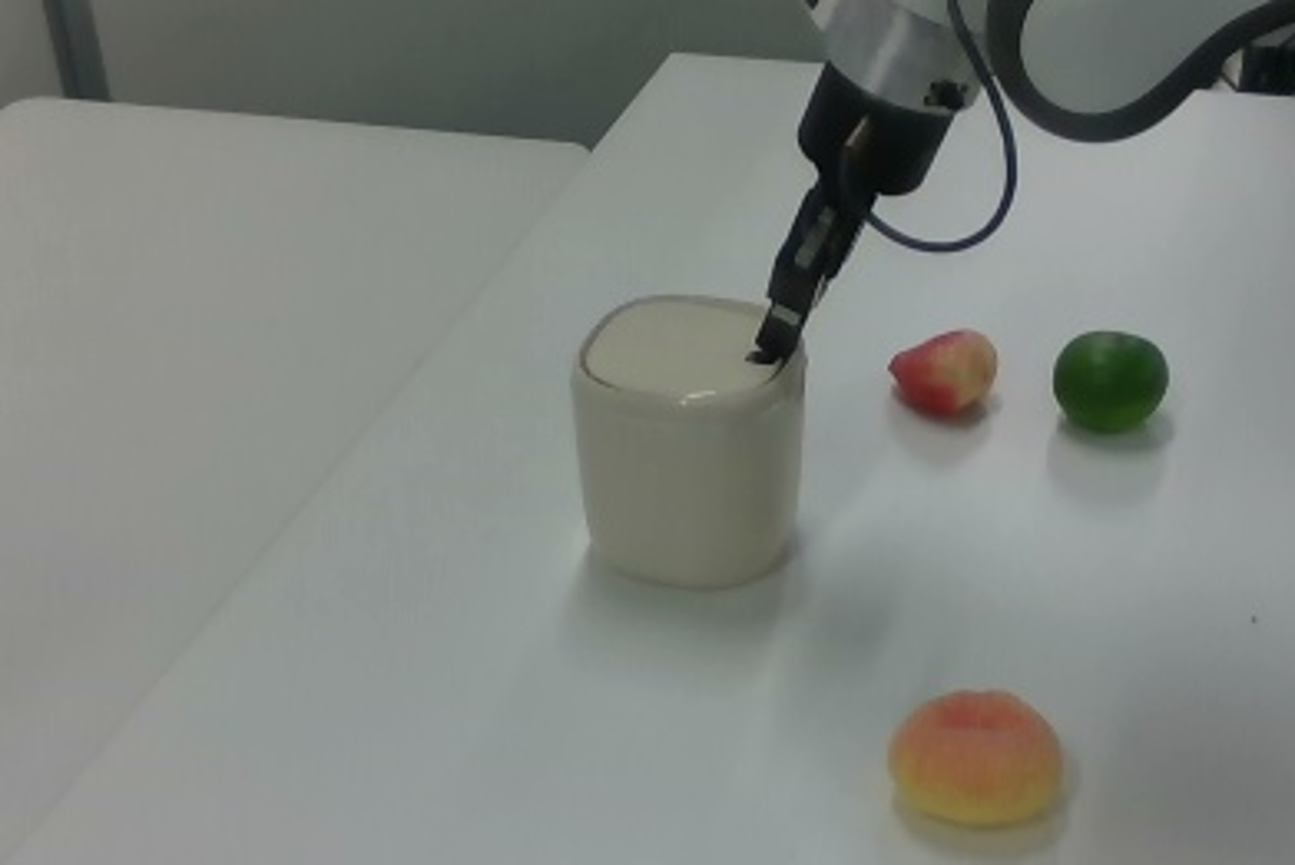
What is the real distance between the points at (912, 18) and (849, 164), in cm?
8.8
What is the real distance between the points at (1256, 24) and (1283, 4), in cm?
1.3
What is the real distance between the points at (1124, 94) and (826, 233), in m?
0.216
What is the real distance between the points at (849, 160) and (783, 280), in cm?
7.6
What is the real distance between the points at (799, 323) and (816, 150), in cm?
11.9
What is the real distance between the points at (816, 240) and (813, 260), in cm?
1.2
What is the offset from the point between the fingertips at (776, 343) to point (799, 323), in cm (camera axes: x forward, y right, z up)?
-2.1, 1.1, 0.9
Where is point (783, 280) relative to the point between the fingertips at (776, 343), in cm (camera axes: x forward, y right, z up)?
-7.9, -0.5, 2.5
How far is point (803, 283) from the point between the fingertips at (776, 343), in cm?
8.7
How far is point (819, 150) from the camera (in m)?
1.075
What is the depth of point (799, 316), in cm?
116.3
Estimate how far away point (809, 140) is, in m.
1.080
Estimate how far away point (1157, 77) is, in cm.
89.7
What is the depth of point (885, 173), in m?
1.069
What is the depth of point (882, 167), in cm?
106.6
